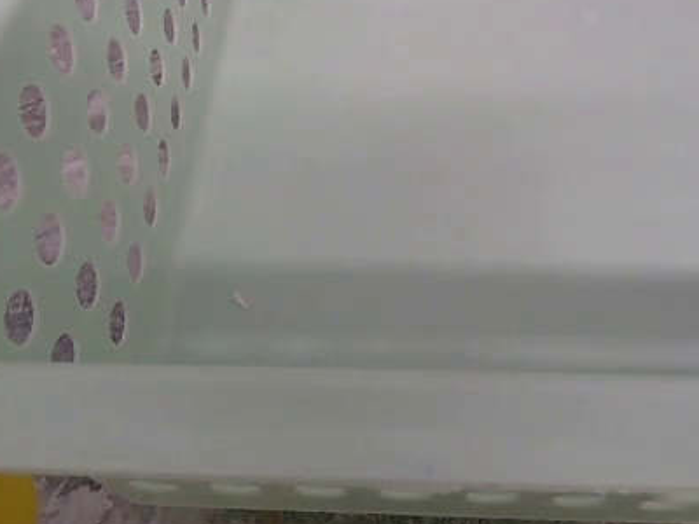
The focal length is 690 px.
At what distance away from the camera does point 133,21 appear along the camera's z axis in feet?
0.510

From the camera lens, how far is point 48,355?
115mm

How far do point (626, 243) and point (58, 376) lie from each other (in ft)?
0.455

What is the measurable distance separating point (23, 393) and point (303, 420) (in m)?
0.029

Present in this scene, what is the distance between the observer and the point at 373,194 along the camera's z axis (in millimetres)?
181

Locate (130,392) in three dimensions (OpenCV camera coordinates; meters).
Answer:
(-0.023, 0.013, 0.071)

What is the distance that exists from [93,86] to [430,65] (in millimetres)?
108

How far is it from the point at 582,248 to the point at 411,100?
0.217ft

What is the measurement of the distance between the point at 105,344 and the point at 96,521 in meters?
0.038

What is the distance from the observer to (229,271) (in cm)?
17.0

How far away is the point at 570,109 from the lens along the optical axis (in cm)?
19.3

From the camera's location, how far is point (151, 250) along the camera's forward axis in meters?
0.159

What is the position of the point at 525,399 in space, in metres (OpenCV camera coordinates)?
(0.017, 0.014, 0.069)

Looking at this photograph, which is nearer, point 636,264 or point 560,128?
point 636,264

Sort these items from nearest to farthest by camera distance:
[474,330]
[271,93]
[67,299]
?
[67,299] → [474,330] → [271,93]

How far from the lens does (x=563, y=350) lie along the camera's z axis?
0.154 m

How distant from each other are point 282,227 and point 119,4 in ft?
0.212

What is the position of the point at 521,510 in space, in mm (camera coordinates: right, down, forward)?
(33, 47, 131)

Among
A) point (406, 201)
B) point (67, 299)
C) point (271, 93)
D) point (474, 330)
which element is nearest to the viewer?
point (67, 299)

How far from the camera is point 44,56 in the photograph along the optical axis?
0.115 metres

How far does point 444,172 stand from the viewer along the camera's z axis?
183 millimetres

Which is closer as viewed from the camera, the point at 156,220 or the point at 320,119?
the point at 156,220

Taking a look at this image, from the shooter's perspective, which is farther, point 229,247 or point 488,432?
point 229,247
